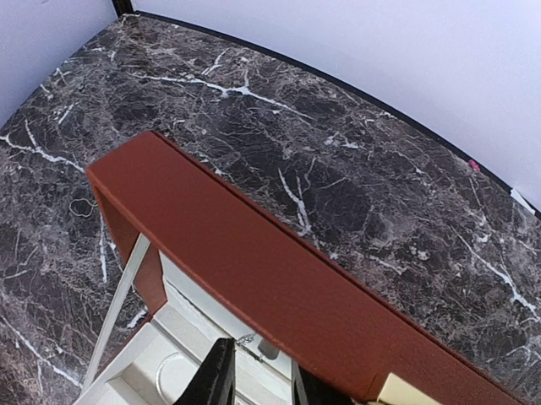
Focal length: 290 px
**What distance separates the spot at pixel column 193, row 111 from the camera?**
14.1in

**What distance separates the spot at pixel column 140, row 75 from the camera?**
15.2in

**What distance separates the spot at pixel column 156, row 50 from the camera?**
16.1in

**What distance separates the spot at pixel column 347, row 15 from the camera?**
12.2in

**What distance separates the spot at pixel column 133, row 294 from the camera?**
10.6in

